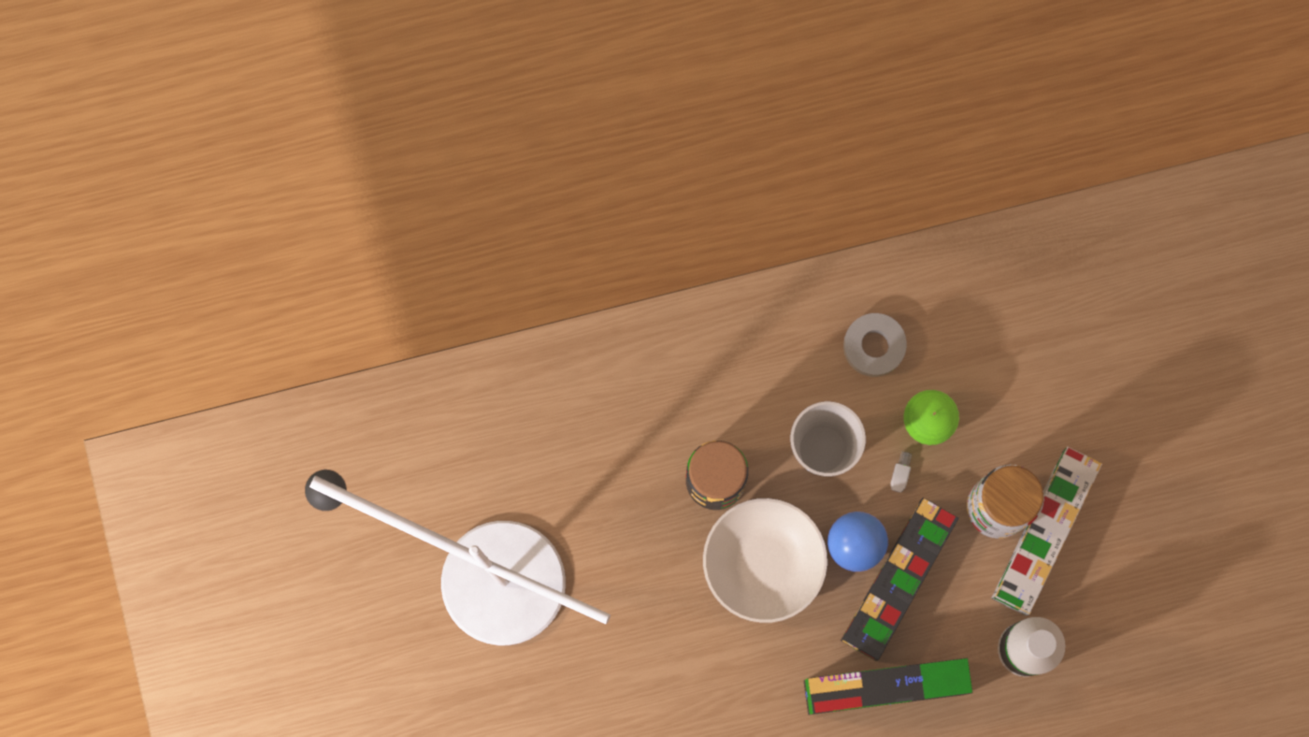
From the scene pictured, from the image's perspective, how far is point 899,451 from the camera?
3.088 meters

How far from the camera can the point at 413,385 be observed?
3.100 metres

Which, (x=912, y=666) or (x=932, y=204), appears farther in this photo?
(x=932, y=204)

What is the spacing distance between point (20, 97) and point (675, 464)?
1318 millimetres

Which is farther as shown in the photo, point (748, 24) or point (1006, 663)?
point (748, 24)

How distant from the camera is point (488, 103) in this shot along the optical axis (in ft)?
12.725

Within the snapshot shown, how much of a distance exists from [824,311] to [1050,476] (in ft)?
1.040

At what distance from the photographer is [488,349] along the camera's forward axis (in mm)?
3106

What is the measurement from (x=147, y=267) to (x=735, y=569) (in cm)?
118.2

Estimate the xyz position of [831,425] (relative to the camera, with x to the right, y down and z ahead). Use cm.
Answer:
(20.0, 6.4, 307.3)

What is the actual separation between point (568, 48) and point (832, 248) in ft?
1.555

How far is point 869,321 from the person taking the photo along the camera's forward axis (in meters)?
3.090

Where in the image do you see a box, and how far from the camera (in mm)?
[887,686], 2962 mm

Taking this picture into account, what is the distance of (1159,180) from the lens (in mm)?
3132

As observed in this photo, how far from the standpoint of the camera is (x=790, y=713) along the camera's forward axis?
9.996ft

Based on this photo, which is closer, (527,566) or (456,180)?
(527,566)

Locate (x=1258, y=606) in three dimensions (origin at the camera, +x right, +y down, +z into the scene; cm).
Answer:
(67.9, 26.8, 306.3)

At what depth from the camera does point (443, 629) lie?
10.041 feet
